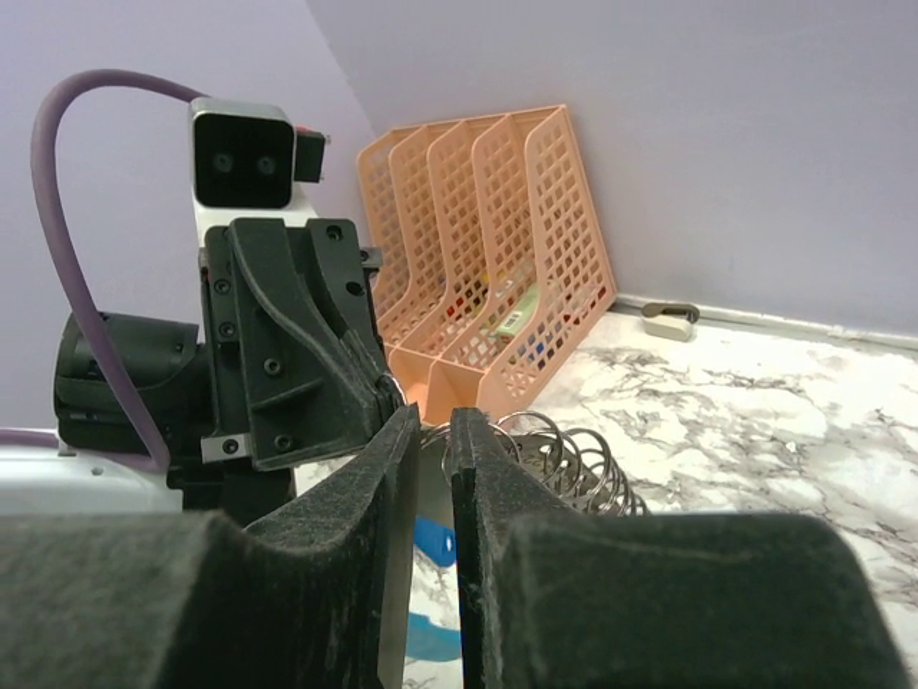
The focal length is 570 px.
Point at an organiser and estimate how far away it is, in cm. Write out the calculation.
Location: (495, 280)
Edges: (468, 119), (513, 411)
Size in the image = sqrt((513 - 468)**2 + (411 - 119)**2) = 295 px
Actual size ~ 38.5 cm
Distance = focal length * actual size / size in the image = 570 * 38.5 / 295 = 74.4 cm
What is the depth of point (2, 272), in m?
0.589
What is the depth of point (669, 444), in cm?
56.9
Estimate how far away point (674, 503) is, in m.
0.518
